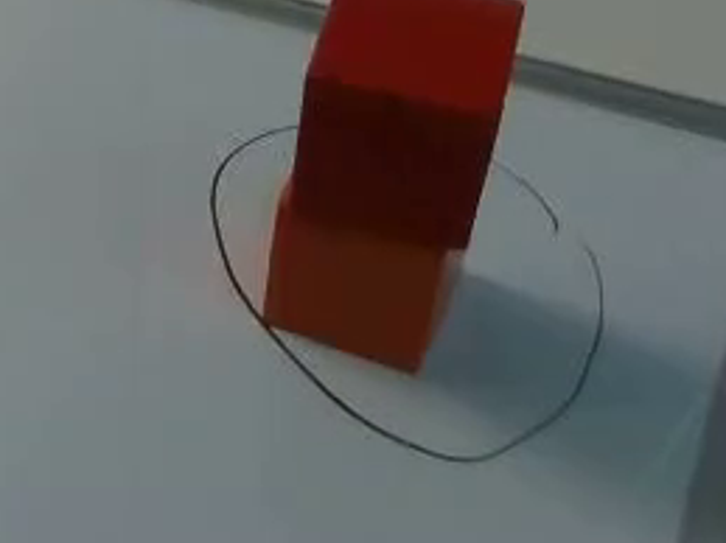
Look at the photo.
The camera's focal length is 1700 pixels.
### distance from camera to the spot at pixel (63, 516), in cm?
45.4

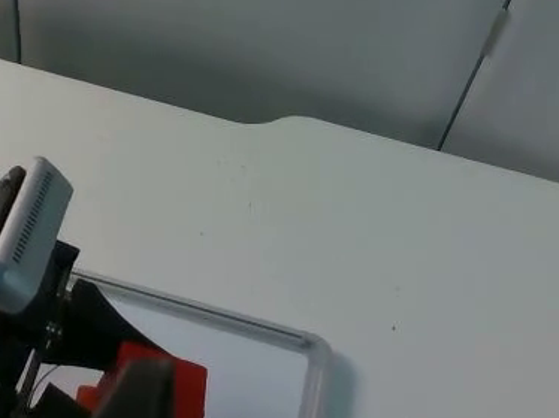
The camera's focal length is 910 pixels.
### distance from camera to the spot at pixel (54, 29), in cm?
81.2

